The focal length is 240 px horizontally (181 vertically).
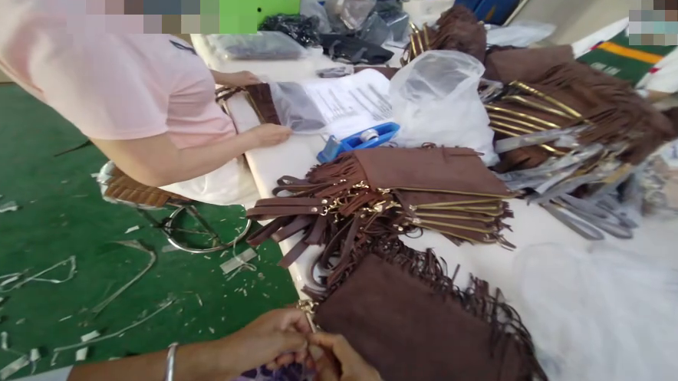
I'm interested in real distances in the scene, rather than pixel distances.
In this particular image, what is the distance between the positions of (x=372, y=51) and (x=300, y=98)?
628 mm

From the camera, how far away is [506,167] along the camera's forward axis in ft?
2.160

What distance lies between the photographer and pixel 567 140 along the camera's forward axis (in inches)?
21.54

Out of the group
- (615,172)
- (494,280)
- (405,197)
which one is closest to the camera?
(405,197)

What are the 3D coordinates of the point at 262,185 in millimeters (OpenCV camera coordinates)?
(-175, -18, 534)

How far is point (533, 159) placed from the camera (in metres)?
0.617

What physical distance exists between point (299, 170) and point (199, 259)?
897 millimetres

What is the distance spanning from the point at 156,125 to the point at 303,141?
338mm

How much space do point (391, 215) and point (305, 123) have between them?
0.381 meters

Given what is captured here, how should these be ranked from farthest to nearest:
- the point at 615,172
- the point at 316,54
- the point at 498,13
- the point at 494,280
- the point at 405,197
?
the point at 498,13
the point at 316,54
the point at 615,172
the point at 494,280
the point at 405,197

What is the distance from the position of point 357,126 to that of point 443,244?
18.37 inches

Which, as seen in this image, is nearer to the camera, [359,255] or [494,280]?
[359,255]

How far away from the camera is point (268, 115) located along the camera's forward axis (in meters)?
0.643

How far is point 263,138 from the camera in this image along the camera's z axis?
0.531 m

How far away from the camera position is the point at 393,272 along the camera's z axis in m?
0.443

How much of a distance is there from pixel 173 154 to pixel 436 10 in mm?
1666

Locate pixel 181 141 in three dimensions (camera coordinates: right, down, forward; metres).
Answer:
(-0.316, -0.130, 0.456)

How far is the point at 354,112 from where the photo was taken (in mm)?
702

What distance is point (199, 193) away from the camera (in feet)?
1.977

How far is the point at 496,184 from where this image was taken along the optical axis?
19.51 inches

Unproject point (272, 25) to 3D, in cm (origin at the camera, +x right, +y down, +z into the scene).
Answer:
(-28.3, -92.8, 93.6)

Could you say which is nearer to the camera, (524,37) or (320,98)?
(320,98)
